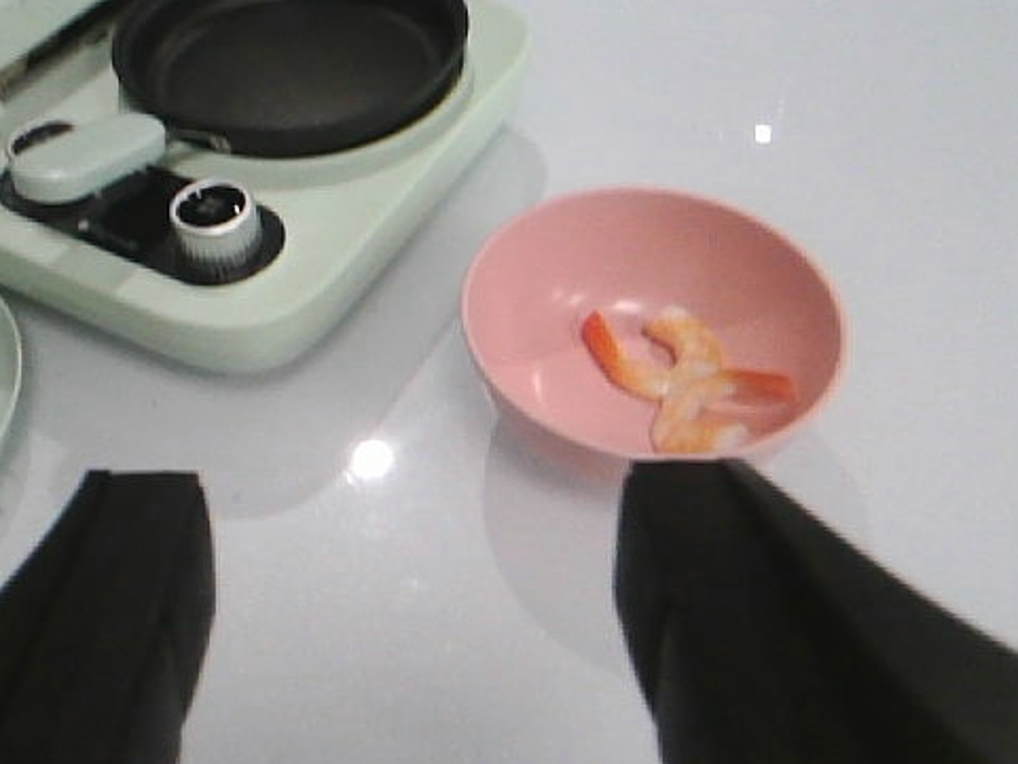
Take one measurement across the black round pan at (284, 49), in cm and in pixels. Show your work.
Actual span ~ 15.9 cm
Edges: (113, 49), (464, 49)
Span in the image = 464 - 113 = 351 px
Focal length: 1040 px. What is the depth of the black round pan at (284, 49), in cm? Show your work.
Distance = focal length * actual span / span in the image = 1040 * 15.9 / 351 = 47.1 cm
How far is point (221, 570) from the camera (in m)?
0.37
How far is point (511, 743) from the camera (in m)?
0.32
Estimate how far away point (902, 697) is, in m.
0.07
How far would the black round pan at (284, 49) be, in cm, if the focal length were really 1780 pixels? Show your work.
Distance = focal length * actual span / span in the image = 1780 * 15.9 / 351 = 80.6 cm
